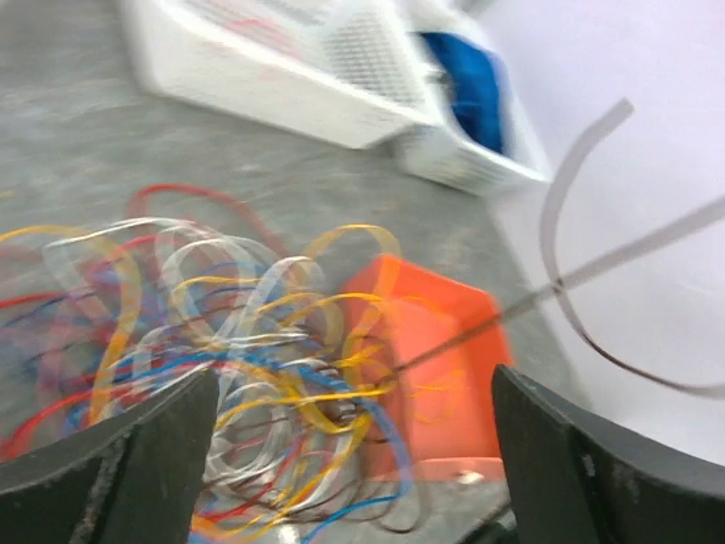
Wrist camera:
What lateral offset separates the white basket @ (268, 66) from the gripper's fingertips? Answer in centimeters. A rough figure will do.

I'd say 7 cm to the left.

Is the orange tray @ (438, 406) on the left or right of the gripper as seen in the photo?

My answer: right.

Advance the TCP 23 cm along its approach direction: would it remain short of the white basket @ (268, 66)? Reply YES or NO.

YES

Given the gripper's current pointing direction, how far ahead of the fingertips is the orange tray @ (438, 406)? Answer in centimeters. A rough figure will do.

Close to 19 cm.

